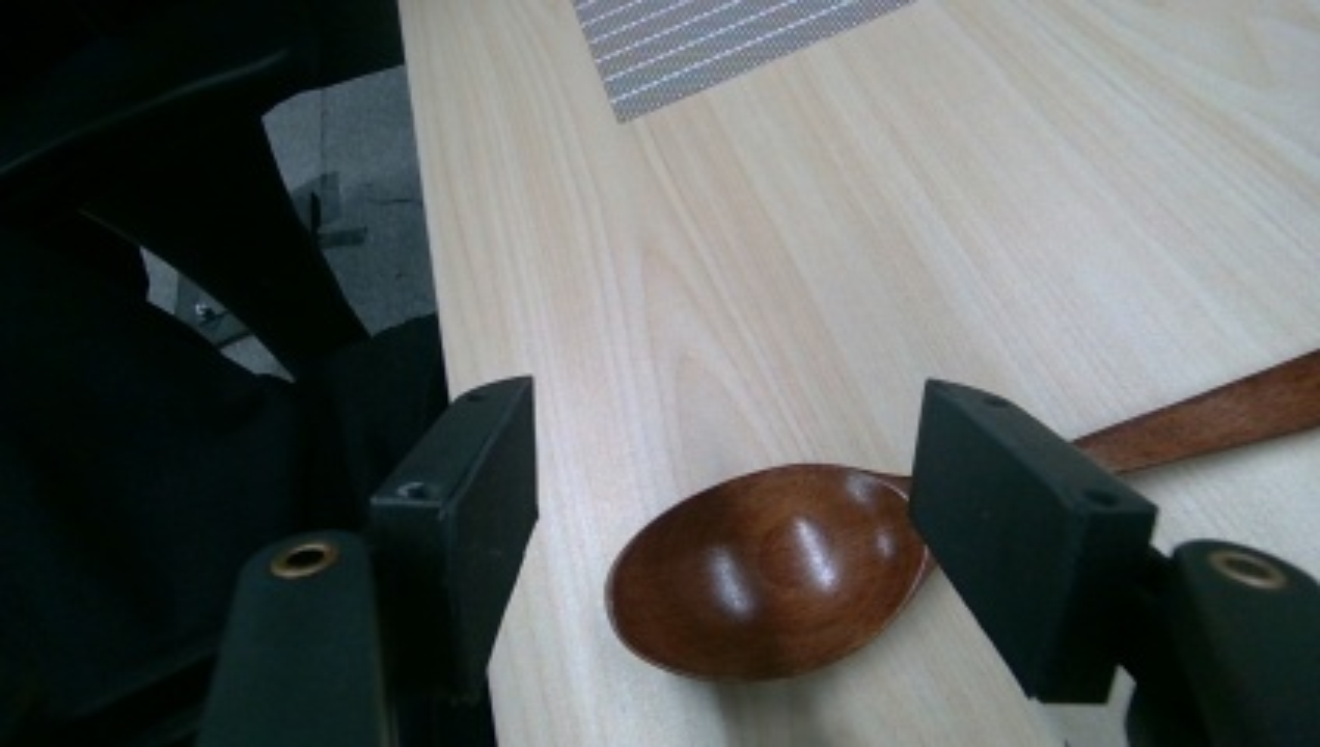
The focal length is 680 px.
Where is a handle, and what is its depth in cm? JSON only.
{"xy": [1259, 409], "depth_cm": 13.5}
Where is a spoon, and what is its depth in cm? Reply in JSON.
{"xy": [773, 571], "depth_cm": 14.8}
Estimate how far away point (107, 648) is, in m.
0.197
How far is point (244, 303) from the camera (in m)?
0.432
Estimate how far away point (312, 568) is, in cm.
6.4
